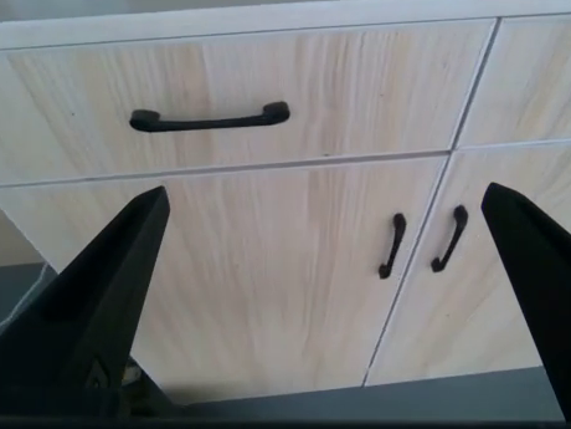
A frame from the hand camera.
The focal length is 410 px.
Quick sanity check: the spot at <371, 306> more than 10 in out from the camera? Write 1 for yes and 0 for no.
1
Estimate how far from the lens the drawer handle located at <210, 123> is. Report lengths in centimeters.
33.2 cm
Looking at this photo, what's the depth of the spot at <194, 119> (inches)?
13.4 in
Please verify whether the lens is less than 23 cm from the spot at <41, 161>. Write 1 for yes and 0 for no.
0
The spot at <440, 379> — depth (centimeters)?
103.0 cm
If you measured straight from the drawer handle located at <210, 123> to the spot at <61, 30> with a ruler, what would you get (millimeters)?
117 mm
